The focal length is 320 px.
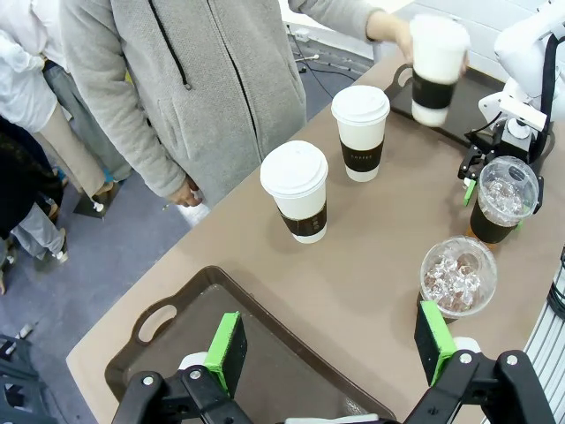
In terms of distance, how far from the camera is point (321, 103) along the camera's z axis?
218.3 centimetres

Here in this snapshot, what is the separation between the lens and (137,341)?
474mm

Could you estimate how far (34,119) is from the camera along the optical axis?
126.1 cm

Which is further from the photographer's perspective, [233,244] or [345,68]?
[345,68]

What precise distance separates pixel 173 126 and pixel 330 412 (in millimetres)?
537

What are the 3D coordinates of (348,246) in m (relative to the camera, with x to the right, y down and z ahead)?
(0.108, 0.048, 0.516)

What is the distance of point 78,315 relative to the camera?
1598 millimetres

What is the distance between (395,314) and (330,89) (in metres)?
2.154

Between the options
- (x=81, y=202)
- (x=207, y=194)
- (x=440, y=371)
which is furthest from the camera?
(x=81, y=202)

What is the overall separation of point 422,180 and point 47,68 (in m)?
1.811

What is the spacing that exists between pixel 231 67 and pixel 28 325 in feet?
7.194

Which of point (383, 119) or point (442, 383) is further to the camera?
point (383, 119)

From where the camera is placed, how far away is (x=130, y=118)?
0.525 m

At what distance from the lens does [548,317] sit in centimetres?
44.0

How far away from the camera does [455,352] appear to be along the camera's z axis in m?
0.097

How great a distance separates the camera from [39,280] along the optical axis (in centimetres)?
180.7

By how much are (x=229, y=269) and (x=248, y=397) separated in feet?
0.710

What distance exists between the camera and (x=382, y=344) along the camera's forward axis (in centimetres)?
42.2

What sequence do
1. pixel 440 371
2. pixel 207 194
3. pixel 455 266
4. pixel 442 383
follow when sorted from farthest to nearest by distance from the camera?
pixel 207 194
pixel 455 266
pixel 440 371
pixel 442 383

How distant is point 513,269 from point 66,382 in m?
2.066

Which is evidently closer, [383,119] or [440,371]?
[440,371]

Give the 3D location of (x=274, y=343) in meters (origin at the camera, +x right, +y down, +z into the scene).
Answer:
(-0.011, 0.188, 0.453)

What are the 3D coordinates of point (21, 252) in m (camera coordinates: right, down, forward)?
(-2.151, 0.292, 2.005)
